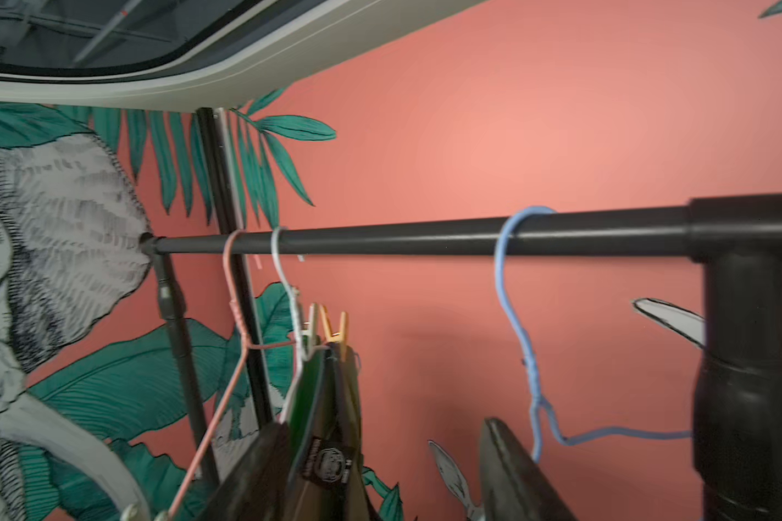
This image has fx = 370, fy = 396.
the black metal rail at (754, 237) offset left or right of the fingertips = Right: 127 mm
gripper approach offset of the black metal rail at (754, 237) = 49 mm
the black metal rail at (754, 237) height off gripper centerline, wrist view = Up: 28 mm
